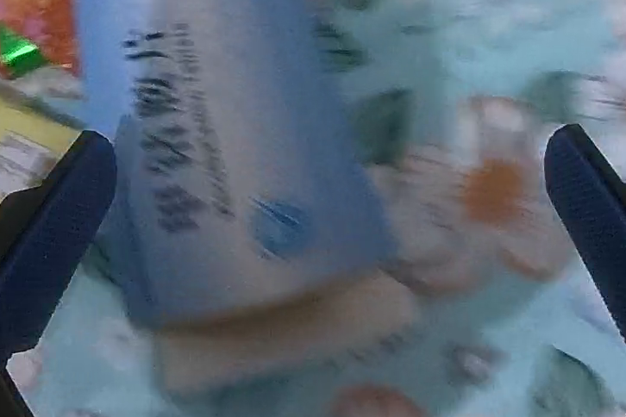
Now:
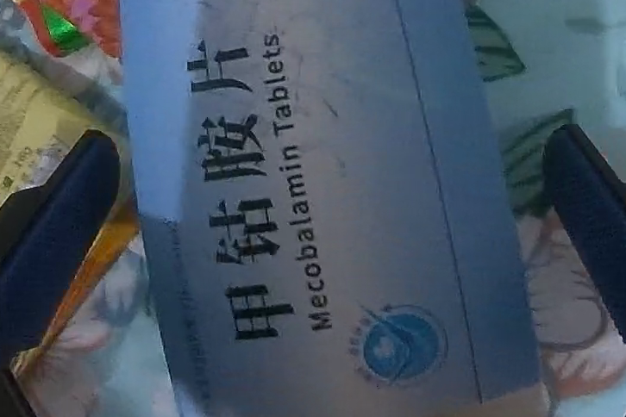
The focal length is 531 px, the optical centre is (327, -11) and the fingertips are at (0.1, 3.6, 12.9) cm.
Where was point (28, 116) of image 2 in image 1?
out of view
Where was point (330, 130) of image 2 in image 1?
[234, 110]
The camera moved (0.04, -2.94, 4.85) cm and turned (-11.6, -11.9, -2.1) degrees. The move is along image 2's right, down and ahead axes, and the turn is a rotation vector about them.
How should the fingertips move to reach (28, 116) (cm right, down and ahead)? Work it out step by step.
In image 1: out of view, so can't triangulate
Depth by eye ≈ 13.7 cm
Right of the camera ≈ -9.0 cm
Down from the camera ≈ 3.8 cm
From the fingertips = (right, down, depth) - fingertips = (-9.0, 3.8, 13.7) - (0.1, 3.6, 12.9) = (-9.1, 0.2, 0.8) cm
Between the fingers? no
